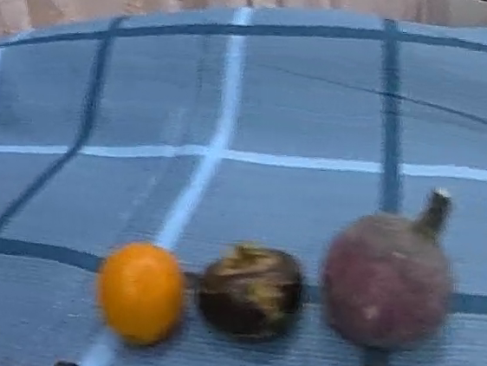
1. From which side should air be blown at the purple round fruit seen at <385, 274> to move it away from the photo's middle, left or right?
left
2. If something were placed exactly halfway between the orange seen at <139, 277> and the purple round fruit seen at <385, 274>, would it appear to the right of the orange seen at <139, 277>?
yes
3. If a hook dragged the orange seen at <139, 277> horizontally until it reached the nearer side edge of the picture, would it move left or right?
left
